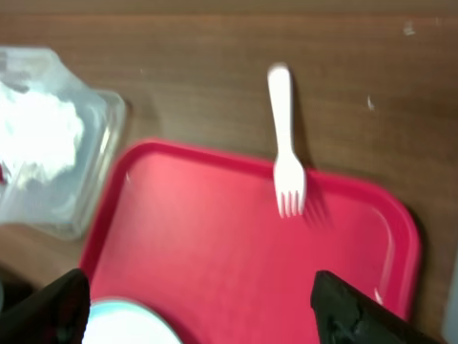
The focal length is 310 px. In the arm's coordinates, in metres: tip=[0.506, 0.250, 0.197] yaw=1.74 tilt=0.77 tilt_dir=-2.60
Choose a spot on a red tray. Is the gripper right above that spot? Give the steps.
Red tray: pixel (196, 252)
Where the gripper would land: (276, 269)
Error right in the image ≈ -0.078 m
Error up in the image ≈ 0.015 m
Image right, in the arm's axes = (cos(yaw), sin(yaw)) = (cos(1.74), sin(1.74)) = (-0.168, 0.986)
Image up, in the arm's axes = (-sin(yaw), cos(yaw)) = (-0.986, -0.168)
Move = error right × image right + error up × image up = -0.078 × (-0.168, 0.986) + 0.015 × (-0.986, -0.168) = (-0.002, -0.079) m
New position = tip + move = (0.506, 0.250) + (-0.002, -0.079) = (0.504, 0.171) m
Length of the move = √((-0.002)² + (-0.079)²) = 0.079 m
Lined up (within 0.02 m)? 0.079 ≥ 0.02, so no
